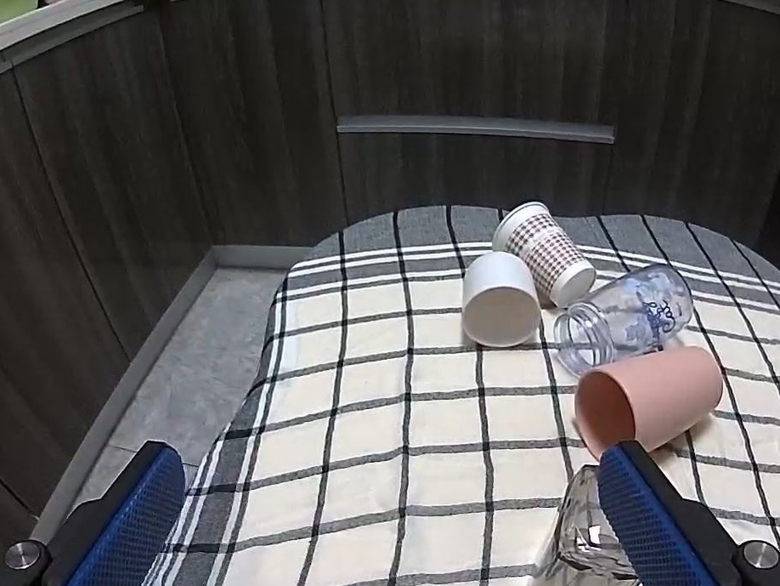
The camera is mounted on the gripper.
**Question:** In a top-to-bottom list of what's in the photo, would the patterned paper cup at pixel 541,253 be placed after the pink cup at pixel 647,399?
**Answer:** no

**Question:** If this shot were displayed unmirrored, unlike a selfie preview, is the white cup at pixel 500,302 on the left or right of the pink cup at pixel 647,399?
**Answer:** left

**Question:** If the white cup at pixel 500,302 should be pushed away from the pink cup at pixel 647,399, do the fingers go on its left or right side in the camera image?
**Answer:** right

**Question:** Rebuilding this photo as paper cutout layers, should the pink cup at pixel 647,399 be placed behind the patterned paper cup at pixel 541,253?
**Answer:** no

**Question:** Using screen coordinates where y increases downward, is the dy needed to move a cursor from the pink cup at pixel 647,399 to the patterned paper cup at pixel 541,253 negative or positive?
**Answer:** negative

